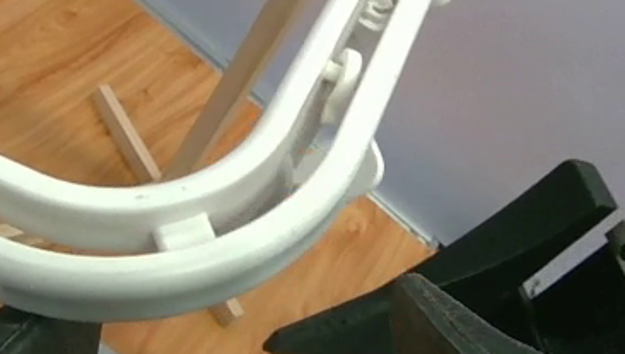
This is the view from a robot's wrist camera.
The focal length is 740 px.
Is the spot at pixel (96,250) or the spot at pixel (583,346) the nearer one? the spot at pixel (96,250)
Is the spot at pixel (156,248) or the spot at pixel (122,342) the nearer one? the spot at pixel (156,248)
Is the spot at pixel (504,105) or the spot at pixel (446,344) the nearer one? the spot at pixel (446,344)
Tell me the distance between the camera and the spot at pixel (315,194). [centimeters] approx. 11.8cm
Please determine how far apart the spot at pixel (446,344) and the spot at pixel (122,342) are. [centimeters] approx. 54.0cm
